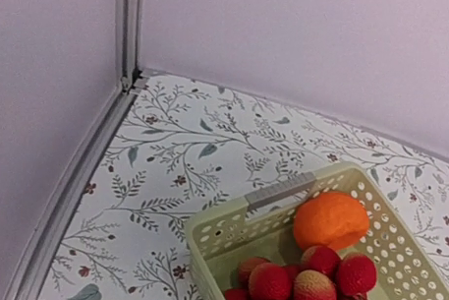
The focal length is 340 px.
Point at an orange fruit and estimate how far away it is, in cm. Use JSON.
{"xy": [333, 219], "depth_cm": 31.4}
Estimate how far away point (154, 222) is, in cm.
35.3
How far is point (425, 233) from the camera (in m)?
0.428
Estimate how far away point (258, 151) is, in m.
0.447
